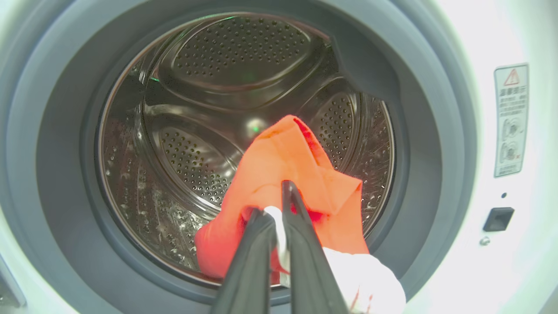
The depth of the surface at (71, 275) is 7.6 in.
The camera sees the surface at (78, 301) at a depth of 7.6 in.
By my estimate, the surface at (76, 243) is 8.0 in from the camera.
The surface at (68, 276) is at a depth of 7.5 in.
The segment joining the surface at (78, 301) and the surface at (101, 278) has a length of 1.0 in.
Along the camera's viewing axis, the surface at (101, 278) is 8.4 in out.
